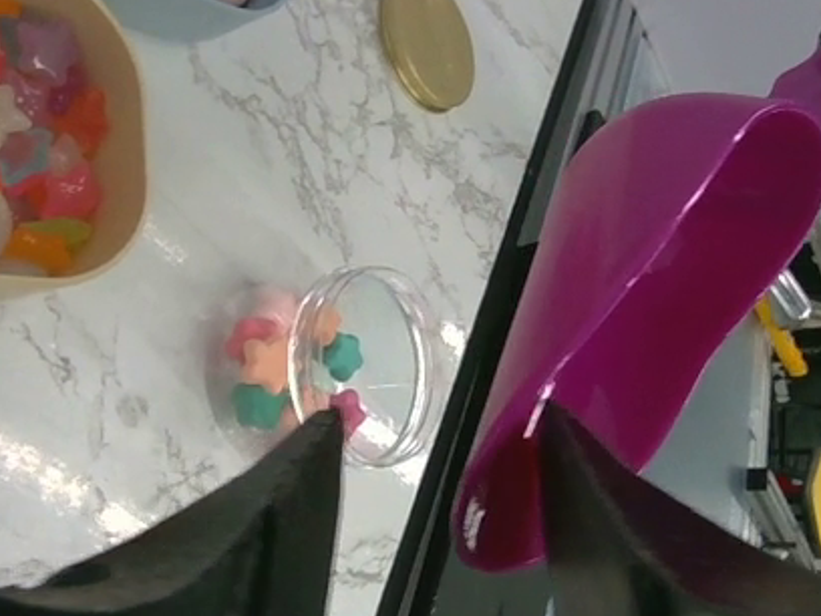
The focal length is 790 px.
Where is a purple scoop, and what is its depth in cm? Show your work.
Position in the image: (689, 200)
Endpoints: (455, 532), (759, 98)
Span in the image = √((759 - 455)² + (532 - 98)²) = 530 px
Physical span ≈ 9.8 cm
Depth = focal length · physical span / span in the image = 790 · 9.8 / 530 = 14.6 cm
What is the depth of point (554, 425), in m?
0.128
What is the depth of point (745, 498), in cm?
90.6
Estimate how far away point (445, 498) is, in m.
0.454
